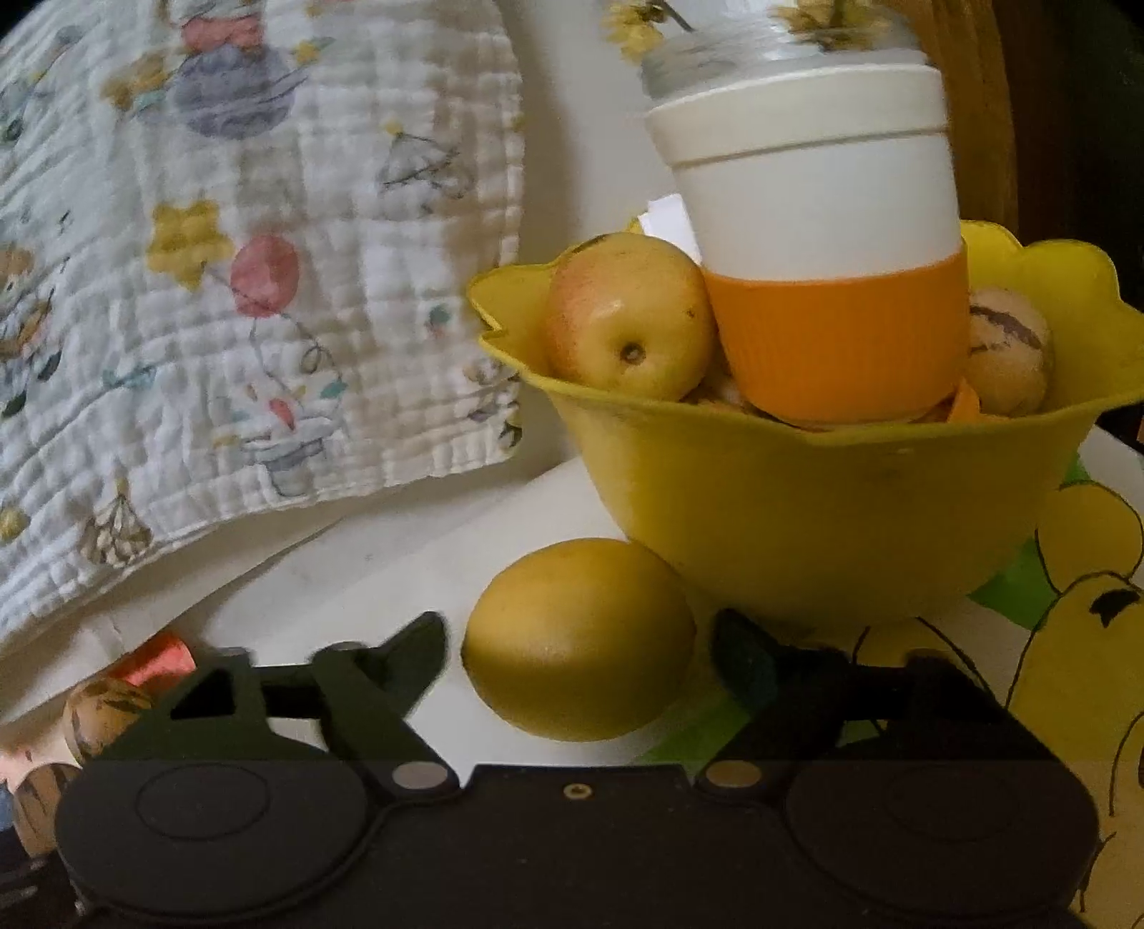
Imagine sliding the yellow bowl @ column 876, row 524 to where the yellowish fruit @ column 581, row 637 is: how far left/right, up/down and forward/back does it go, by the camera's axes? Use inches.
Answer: 2.3 inches to the left; 1.1 inches down; 1.2 inches forward
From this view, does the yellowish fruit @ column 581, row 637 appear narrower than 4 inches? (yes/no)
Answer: yes
